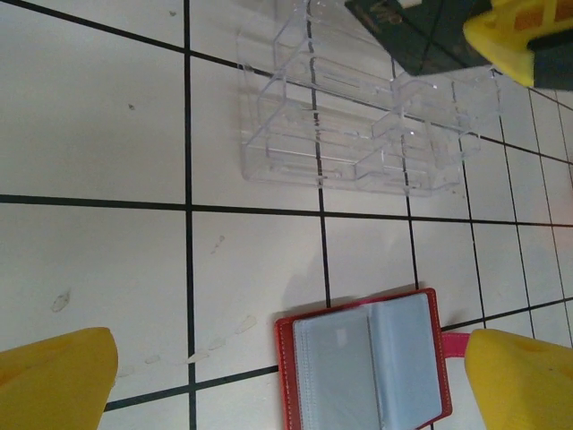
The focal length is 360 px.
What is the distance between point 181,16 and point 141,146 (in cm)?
9.3

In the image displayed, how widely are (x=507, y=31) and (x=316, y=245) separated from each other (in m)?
0.16

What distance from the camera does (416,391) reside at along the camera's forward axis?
27.0 cm

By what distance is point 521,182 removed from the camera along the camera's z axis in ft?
1.47

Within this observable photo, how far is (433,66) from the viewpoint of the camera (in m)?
0.19

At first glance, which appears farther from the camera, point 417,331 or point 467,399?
point 467,399

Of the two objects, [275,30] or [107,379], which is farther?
[275,30]

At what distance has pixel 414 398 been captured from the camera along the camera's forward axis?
268 millimetres

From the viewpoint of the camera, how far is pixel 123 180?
0.622ft

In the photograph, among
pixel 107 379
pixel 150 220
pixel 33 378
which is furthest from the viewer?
pixel 150 220

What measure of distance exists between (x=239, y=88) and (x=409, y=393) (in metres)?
0.26

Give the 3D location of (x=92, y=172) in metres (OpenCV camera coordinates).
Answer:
(-0.099, -0.023, 0.182)

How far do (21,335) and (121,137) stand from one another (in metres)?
0.11

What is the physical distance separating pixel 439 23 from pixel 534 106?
456mm

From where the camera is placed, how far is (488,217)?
38.9 cm

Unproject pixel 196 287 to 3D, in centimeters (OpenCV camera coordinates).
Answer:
(-5.0, 4.0, 20.2)

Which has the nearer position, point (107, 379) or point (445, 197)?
point (107, 379)

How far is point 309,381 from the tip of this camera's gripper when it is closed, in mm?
145

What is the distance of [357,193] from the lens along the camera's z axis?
0.28m

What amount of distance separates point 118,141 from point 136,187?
2.6 centimetres

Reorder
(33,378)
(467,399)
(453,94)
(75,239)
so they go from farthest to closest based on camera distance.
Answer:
(453,94) > (467,399) > (75,239) > (33,378)

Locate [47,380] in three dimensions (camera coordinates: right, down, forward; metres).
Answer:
(-0.047, 0.032, 0.069)

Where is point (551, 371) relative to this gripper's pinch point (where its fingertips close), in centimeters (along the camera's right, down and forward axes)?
(5.1, -0.4, -2.5)

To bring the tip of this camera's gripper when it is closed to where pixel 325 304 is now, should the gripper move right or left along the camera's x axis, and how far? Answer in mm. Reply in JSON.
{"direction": "right", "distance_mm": 27}

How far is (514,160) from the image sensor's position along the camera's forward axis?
0.45 meters

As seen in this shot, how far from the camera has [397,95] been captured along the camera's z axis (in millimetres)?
331

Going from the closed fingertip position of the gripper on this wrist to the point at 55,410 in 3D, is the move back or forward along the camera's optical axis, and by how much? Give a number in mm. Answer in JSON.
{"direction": "back", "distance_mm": 22}
